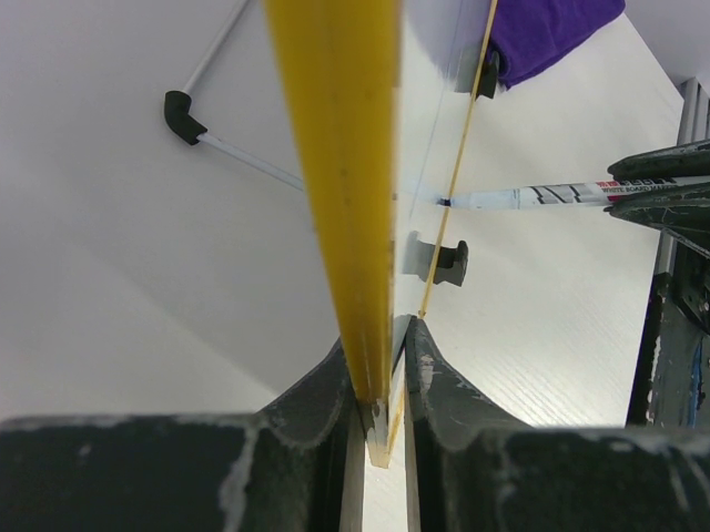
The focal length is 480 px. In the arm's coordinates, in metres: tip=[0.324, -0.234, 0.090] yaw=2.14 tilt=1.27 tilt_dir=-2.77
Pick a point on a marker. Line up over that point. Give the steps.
Marker: at (596, 194)
Where the gripper would land: (285, 361)
Gap right in the picture: about 0.085 m
Gap up in the picture: about 0.058 m
Picture right, in the arm's axes = (cos(yaw), sin(yaw)) = (cos(2.14), sin(2.14)) = (-0.539, 0.842)
Picture up, in the arm's axes = (-sin(yaw), cos(yaw)) = (-0.842, -0.539)
Move = gap right * picture right + gap up * picture up = 0.085 * (-0.539, 0.842) + 0.058 * (-0.842, -0.539) = (-0.095, 0.040) m
New position = tip + move = (0.324, -0.234) + (-0.095, 0.040) = (0.229, -0.194) m
Length of the move = sqrt((-0.095)^2 + 0.040^2) = 0.103 m
Lined up before moving (within 0.02 m)? 0.103 >= 0.02, so no
